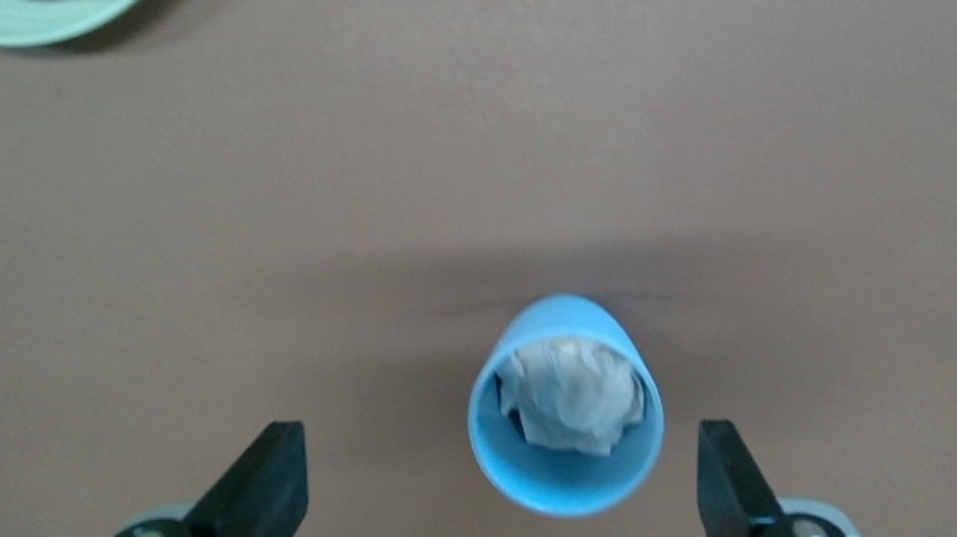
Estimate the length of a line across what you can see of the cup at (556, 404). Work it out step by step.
Real size ~ 8.0 cm
Edge pixels: (497, 345), (637, 485)
Apparent size = sqrt((637 - 497)**2 + (485 - 345)**2) = 198 px
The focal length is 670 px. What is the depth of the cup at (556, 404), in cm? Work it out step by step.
Distance = focal length * real size / apparent size = 670 * 8.0 / 198 = 27.1 cm
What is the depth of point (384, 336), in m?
0.371
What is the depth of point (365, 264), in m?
0.367
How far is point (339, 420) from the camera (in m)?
0.375
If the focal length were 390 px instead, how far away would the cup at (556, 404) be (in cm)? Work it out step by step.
Distance = focal length * real size / apparent size = 390 * 8.0 / 198 = 15.8 cm
